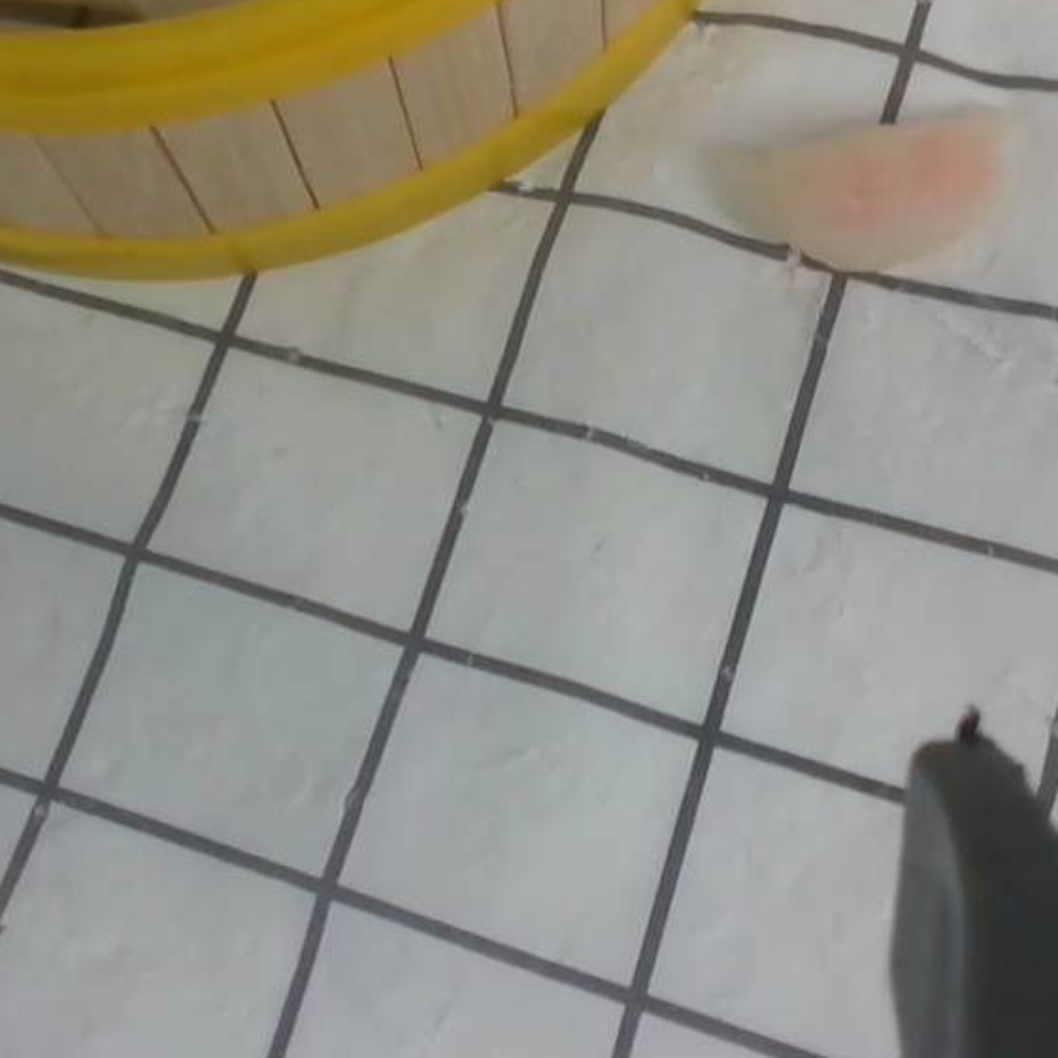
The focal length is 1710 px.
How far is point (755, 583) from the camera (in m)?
0.27
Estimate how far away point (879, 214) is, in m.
0.27
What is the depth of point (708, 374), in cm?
28.0
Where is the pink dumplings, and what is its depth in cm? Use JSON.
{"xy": [872, 193], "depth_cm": 27.0}
